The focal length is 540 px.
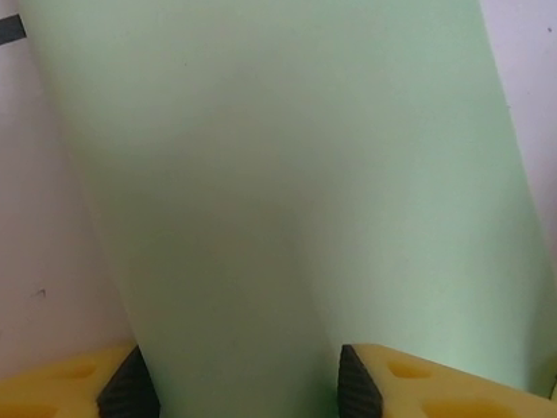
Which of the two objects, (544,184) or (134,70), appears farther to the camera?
(544,184)

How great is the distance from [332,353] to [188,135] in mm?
49

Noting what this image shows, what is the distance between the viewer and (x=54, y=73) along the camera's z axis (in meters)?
0.085

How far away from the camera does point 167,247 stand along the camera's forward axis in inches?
3.53

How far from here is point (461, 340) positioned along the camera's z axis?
0.391ft

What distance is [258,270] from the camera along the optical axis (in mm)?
97

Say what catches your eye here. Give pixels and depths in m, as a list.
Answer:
- paper (290, 144): 0.101 m

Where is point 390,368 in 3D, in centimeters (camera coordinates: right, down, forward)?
(1.7, 2.4, 8.3)

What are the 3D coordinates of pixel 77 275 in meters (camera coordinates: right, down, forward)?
(-0.034, 0.011, 0.089)

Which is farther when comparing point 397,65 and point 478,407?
point 397,65

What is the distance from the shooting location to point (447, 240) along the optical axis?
0.383 ft

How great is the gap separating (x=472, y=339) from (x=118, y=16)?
0.320ft

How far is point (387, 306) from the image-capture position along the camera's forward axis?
0.111 meters

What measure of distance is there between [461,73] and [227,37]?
5.3cm

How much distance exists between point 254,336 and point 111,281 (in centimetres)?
2.7

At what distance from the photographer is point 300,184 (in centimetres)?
10.2

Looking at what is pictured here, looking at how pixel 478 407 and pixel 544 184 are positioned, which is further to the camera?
pixel 544 184

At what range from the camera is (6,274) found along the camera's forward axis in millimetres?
84
